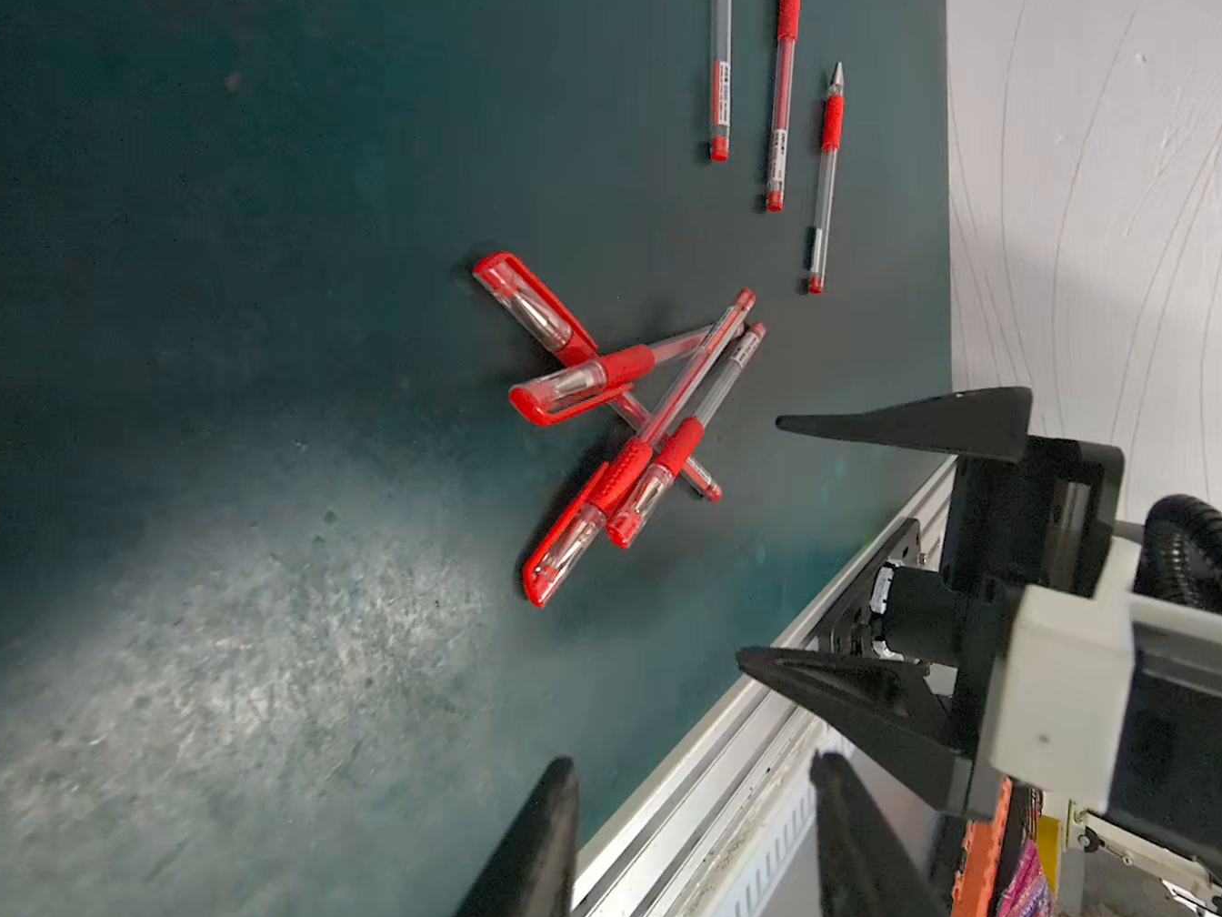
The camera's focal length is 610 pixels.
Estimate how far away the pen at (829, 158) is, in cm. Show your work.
Physical size ~ 13.8 cm
Opposite edges: (815, 293), (839, 63)
Size in the image = sqrt((839 - 815)**2 + (293 - 63)**2) = 231 px
Depth = focal length * physical size / size in the image = 610 * 13.8 / 231 = 36.4 cm
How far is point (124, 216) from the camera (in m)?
0.120
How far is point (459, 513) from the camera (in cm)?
18.5
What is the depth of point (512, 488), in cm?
20.0
